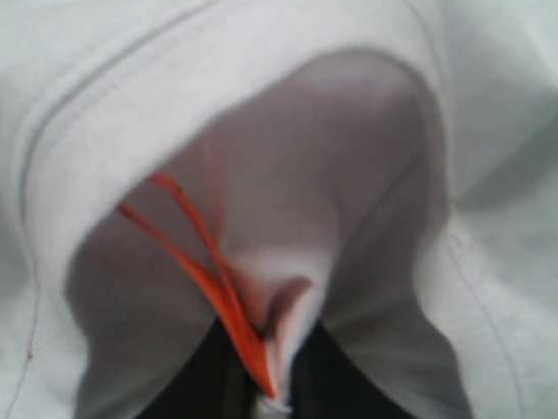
What is the depth value of the spot at x=76, y=381?
about 122 mm
Please determine how far apart the spot at x=151, y=186 and the spot at x=47, y=7 are.
about 43 mm
How far is the spot at x=47, y=7 from me, looking through this camera?
about 104 mm
The spot at x=23, y=111 is how far from the camera?
about 101 mm
Tell me the distance between the camera and the spot at x=27, y=68.
about 100 mm
Could you estimate how far the spot at x=334, y=60 is from the camera?
about 106 mm
How far away does the spot at x=151, y=186 sit from the point where this was shot?
about 110 mm
